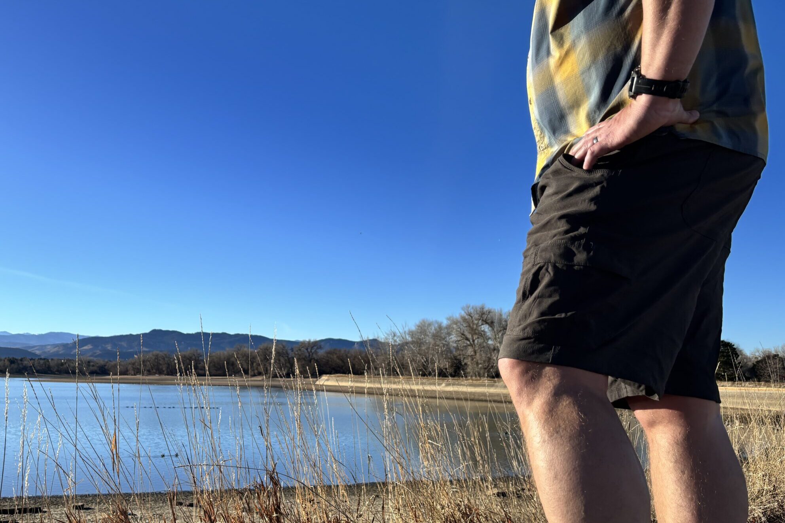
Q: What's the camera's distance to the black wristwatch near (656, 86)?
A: Around 30.2 inches
